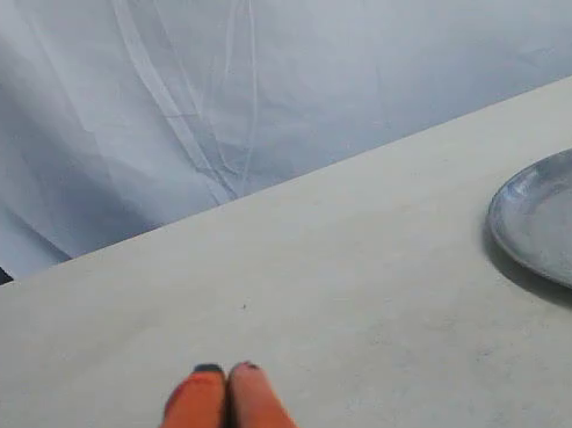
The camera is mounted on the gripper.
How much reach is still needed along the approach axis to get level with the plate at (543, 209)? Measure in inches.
14.0 inches from the fingertips.
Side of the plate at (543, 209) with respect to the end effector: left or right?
Easy: right.
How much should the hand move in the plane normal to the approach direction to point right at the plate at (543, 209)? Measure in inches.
It's 10.3 inches right and 2.4 inches down.
